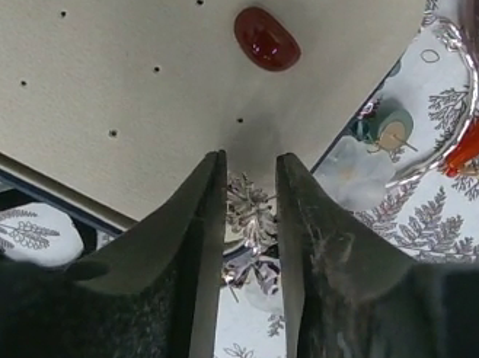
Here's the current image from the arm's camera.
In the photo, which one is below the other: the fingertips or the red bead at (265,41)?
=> The fingertips.
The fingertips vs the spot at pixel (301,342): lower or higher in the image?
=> Higher.
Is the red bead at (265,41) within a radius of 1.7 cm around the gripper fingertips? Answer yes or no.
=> No.
